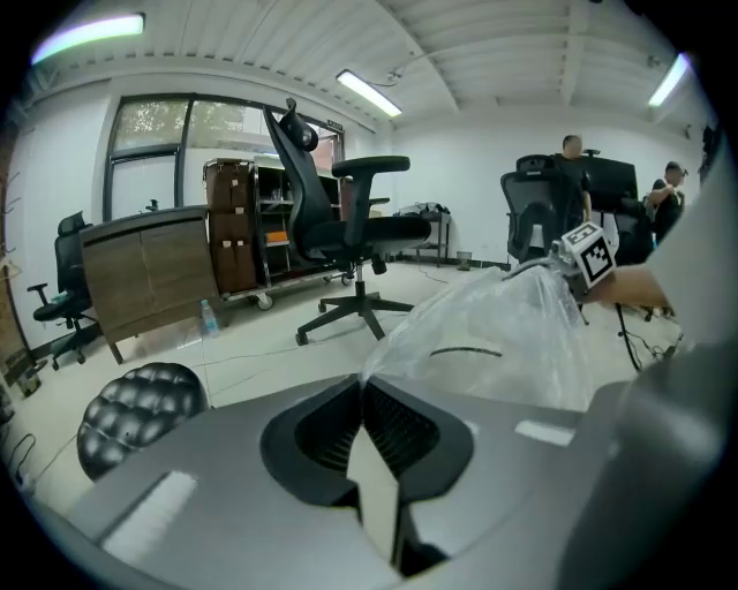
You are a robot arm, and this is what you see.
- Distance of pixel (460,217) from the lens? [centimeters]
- 248.8 cm
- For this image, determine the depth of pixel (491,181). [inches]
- 79.3 in
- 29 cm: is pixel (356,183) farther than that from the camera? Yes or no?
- yes
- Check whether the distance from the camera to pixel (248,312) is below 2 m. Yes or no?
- yes
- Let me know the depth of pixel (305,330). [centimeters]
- 74.7 cm
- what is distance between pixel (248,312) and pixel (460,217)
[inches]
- 121.8 in
